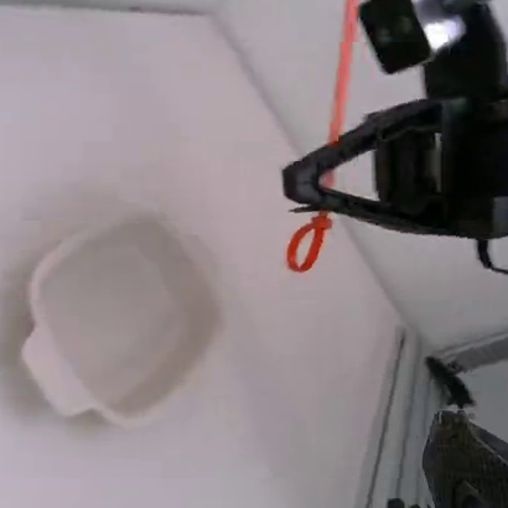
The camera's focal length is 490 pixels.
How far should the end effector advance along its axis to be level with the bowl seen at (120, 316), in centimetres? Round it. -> 29
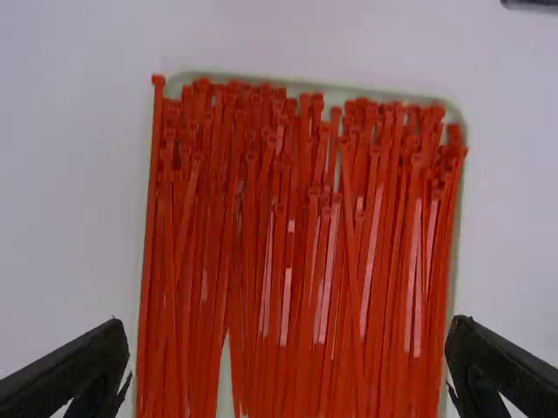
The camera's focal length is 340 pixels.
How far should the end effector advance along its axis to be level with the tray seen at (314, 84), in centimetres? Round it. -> 23
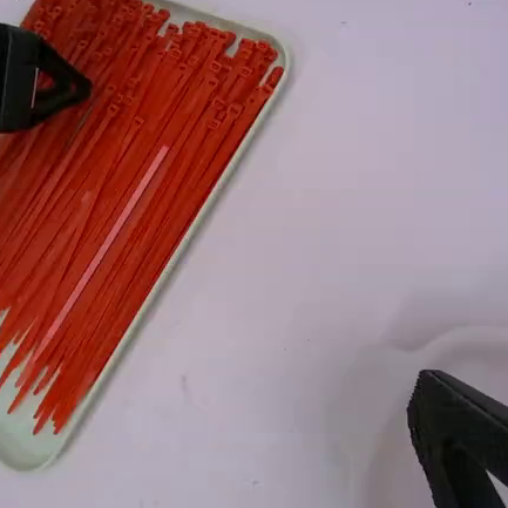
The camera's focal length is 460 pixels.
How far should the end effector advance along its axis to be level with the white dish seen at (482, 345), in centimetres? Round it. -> 12
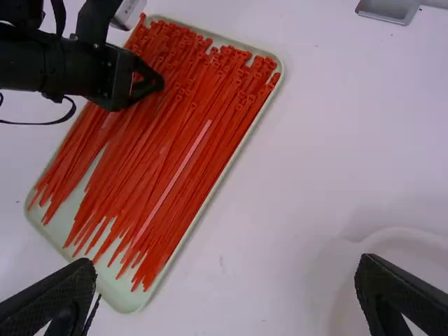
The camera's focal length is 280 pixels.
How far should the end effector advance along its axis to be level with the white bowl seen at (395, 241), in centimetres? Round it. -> 12
